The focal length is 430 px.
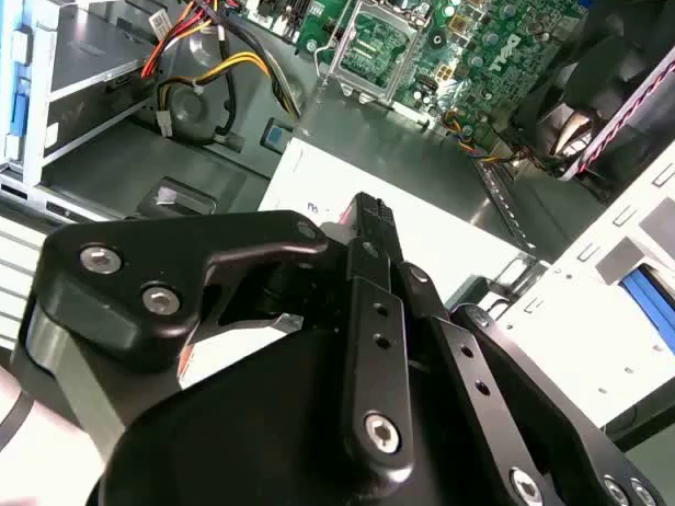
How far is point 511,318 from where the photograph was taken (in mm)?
229

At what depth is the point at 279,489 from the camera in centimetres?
5.8

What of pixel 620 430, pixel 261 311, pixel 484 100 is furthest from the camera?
pixel 620 430

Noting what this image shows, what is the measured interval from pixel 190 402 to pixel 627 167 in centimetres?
20.7

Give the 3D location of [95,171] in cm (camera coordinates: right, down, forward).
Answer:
(-15.8, -5.3, 27.9)

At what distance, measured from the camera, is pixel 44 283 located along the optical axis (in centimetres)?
6.8

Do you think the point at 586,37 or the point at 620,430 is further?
the point at 620,430

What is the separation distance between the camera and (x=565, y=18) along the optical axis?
0.284 metres

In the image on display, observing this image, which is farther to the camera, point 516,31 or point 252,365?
point 516,31

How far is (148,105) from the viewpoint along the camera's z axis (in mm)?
333

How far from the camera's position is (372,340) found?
0.273 feet

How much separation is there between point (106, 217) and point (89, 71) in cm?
8.7

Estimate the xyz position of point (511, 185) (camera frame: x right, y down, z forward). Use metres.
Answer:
(0.122, -0.047, 0.305)

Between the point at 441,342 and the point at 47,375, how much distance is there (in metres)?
0.077

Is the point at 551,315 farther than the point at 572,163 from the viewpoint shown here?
Yes

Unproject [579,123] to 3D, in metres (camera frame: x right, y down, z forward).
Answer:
(0.127, -0.068, 0.226)

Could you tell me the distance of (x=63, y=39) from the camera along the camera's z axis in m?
0.251

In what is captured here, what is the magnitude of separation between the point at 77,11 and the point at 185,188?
0.606 ft

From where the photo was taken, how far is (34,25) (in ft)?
0.567

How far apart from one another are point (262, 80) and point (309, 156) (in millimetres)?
158

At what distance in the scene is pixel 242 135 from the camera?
0.350m

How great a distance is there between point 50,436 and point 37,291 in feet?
1.416

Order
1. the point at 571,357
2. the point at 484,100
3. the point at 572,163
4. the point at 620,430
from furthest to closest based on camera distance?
1. the point at 620,430
2. the point at 571,357
3. the point at 484,100
4. the point at 572,163
